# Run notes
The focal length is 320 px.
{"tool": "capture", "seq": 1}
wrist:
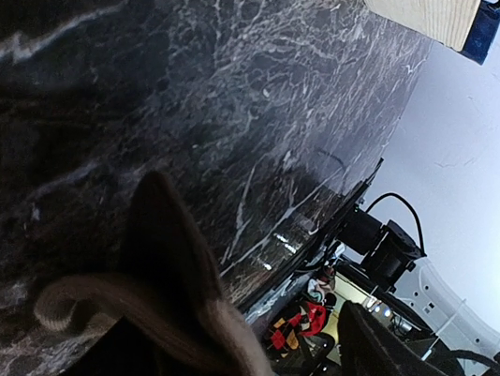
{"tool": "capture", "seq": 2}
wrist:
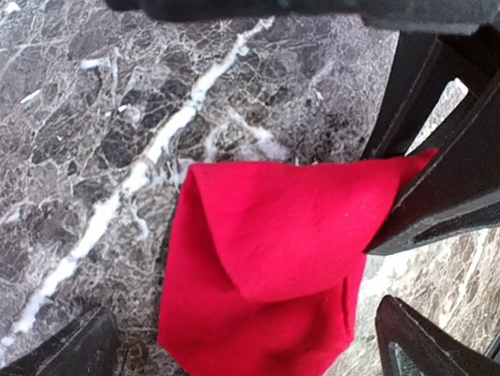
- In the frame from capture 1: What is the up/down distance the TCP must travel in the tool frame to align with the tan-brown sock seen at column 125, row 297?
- Up 19 millimetres.
